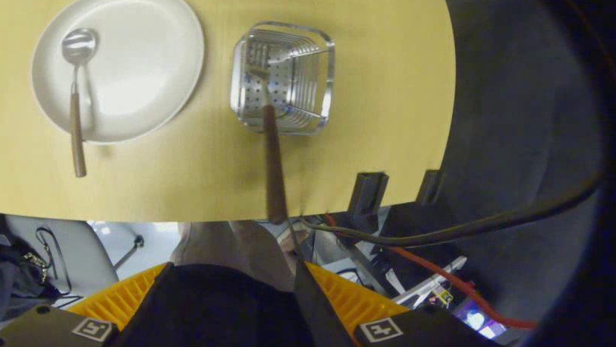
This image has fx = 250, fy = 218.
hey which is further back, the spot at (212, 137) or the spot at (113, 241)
The spot at (113, 241).
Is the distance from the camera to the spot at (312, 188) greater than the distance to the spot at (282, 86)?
yes
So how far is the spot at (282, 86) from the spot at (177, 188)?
Around 19.2 centimeters, point to point.
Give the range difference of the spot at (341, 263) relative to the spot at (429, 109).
123.1 centimeters.
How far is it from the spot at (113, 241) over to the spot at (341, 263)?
Close to 143.8 centimeters.
